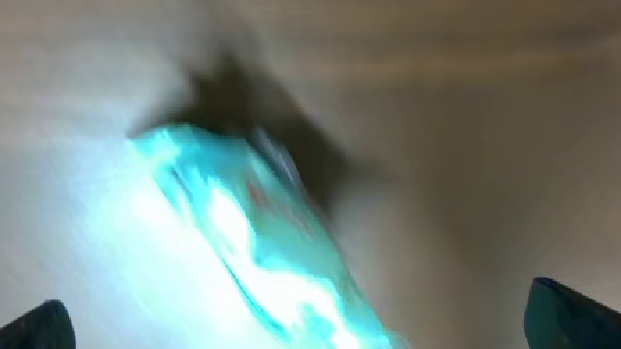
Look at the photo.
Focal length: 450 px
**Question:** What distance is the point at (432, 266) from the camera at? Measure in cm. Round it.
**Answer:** Approximately 27 cm.

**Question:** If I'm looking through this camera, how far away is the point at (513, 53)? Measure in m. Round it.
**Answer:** Estimated at 0.22 m.

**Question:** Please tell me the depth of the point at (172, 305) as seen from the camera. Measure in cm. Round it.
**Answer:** Close to 24 cm.

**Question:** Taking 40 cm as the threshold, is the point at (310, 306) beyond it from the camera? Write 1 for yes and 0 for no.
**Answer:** 0

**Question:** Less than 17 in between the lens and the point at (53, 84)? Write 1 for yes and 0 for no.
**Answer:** 1

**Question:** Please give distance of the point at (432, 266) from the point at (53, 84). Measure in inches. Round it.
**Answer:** Just about 8 in.

